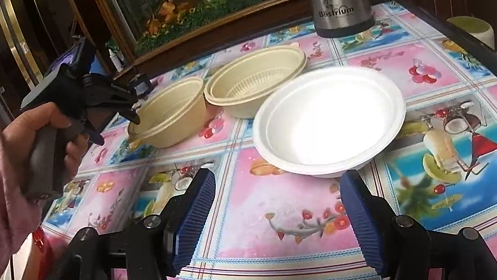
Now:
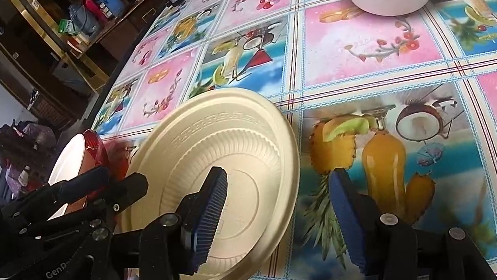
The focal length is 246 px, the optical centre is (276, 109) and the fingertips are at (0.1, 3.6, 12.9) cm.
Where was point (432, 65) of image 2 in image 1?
[358, 253]
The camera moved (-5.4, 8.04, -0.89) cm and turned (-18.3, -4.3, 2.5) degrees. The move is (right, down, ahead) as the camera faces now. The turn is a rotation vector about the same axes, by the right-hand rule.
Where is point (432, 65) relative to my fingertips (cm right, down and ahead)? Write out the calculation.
Match in image 1: (358, 253)
Lens distortion: too large to triangulate
Estimated depth ≈ 16.2 cm
Right of the camera ≈ 12.2 cm
Down from the camera ≈ -3.4 cm
From the fingertips = (right, down, depth) - fingertips = (12.2, -3.4, 16.2) - (0.1, 3.6, 12.9) = (12.1, -7.0, 3.3) cm
Between the fingers? no
